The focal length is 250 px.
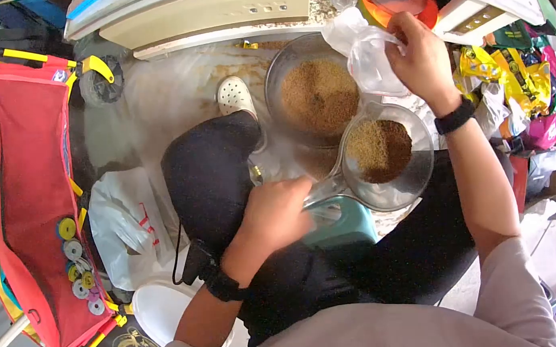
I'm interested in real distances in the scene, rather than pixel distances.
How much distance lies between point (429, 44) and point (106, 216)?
93.9 cm

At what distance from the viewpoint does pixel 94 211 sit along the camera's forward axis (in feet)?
2.189

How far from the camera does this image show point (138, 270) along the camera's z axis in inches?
28.33

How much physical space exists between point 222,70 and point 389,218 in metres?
0.789

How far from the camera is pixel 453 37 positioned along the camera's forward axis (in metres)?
0.593

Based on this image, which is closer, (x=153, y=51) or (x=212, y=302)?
(x=212, y=302)

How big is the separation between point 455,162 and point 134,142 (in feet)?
3.229

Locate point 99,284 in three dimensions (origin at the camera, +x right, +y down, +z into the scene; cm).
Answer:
(-65.8, 40.2, 65.4)

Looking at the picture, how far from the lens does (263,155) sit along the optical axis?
803mm

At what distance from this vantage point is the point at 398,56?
0.258 m

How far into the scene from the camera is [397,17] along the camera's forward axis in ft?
0.766

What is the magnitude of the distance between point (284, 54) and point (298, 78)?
0.371 feet

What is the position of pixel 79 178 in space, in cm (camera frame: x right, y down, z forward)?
(-92.8, 2.2, 87.2)

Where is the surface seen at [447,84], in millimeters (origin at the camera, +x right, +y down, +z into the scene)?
(211, -112, 239)

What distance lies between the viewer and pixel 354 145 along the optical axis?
427mm

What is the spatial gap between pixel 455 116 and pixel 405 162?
16.8 centimetres

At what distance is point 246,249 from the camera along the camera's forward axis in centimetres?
31.2

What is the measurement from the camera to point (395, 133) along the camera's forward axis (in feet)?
1.295

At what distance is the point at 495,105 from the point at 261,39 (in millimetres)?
857
